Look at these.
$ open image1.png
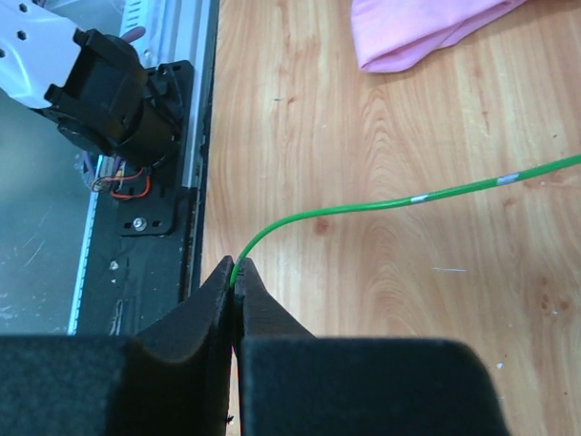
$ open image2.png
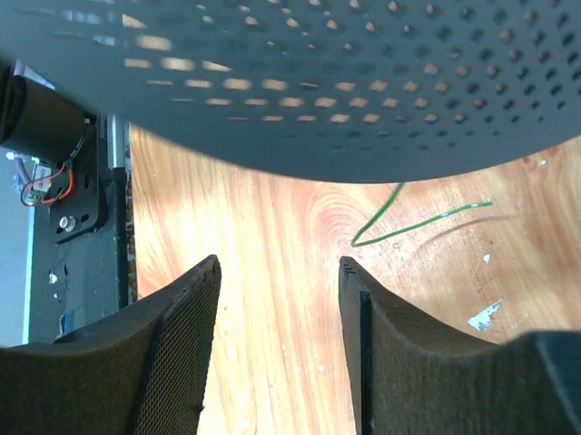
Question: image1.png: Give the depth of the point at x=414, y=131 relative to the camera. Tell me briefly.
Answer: Roughly 35.5 cm from the viewpoint.

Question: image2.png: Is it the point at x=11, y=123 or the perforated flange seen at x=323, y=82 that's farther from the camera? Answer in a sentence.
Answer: The point at x=11, y=123 sits farther back.

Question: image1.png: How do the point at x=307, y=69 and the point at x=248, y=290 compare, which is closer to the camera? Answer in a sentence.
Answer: The nearer one is the point at x=248, y=290.

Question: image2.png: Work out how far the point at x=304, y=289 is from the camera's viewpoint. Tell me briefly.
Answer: Roughly 22.7 cm from the viewpoint.

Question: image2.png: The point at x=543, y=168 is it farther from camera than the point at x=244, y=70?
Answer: Yep.

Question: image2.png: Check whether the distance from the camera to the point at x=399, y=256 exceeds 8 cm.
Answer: Yep.

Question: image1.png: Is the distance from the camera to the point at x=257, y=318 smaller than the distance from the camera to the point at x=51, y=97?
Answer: Yep.

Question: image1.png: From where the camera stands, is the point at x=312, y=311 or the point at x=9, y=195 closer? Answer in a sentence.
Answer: It's the point at x=312, y=311.

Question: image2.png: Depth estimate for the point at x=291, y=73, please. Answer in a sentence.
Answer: It's roughly 6.4 cm from the lens.

